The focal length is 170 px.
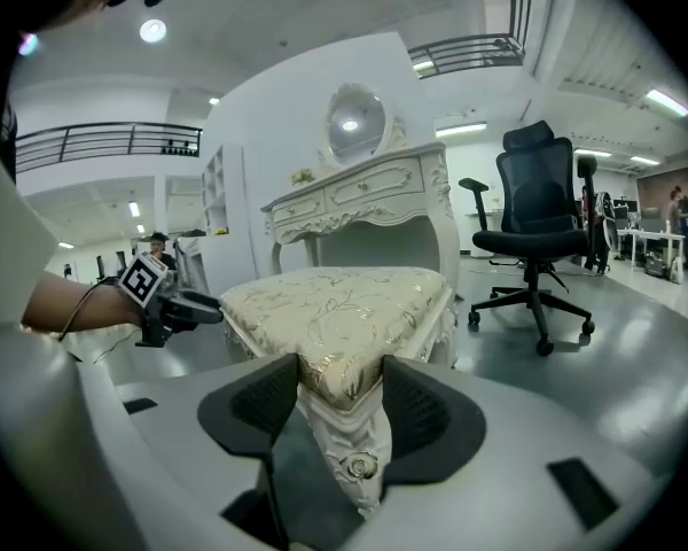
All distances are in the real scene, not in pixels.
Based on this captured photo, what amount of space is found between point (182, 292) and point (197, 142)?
4.78 m

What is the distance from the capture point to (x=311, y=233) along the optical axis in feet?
2.85

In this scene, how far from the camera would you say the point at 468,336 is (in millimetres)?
693

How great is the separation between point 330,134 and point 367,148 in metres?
0.34

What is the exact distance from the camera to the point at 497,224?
2.41 meters

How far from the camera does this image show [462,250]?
3.13m

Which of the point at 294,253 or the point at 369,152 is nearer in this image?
the point at 369,152

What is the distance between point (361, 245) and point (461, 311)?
76.7cm

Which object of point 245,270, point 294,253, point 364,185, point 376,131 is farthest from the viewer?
point 245,270

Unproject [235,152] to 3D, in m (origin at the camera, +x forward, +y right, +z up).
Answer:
(1.641, -1.330, 1.512)

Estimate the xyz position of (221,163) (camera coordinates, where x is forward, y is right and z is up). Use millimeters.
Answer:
(1580, -1452, 1326)

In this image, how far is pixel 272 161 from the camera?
144.0 cm

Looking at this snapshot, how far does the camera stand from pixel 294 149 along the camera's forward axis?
1264 mm

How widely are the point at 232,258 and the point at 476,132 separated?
481.8cm

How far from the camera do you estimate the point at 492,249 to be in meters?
0.64

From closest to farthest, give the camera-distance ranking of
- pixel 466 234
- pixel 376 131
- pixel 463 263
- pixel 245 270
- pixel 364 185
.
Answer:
pixel 364 185 < pixel 376 131 < pixel 245 270 < pixel 463 263 < pixel 466 234

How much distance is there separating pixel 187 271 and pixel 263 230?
155.1cm

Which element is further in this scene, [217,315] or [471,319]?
[471,319]

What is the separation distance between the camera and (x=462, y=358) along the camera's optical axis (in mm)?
571

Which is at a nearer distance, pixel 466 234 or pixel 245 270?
pixel 245 270

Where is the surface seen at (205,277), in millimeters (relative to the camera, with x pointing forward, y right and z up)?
(1538, -1451, -27)

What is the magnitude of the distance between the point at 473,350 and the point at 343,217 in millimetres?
769

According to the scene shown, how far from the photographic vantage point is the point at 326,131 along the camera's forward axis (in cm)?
106.1
